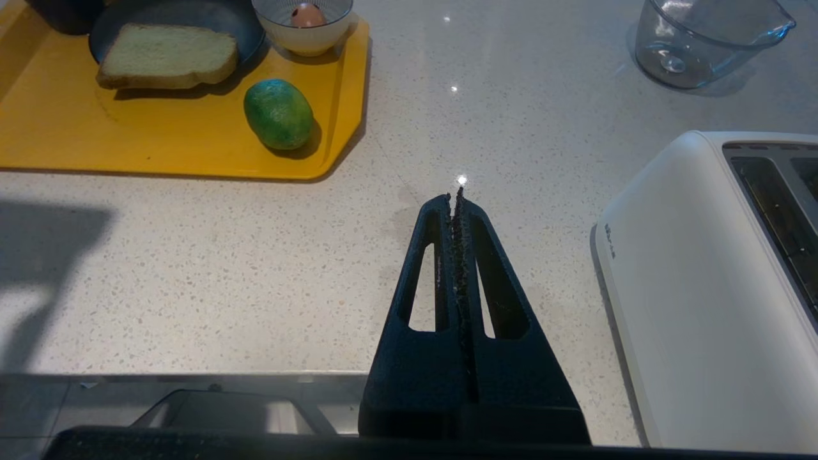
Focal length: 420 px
Input: Give three numbers, x, y, z, in inches: the position of the lime relative to the camera, with axes x right, y forward, z up.
Output: (-4.9, 15.3, 4.6)
Input: Determine the vector, in inches, from the camera's origin to the white toaster, with components along x right, y forward, z up.
Output: (7.2, 9.9, -0.2)
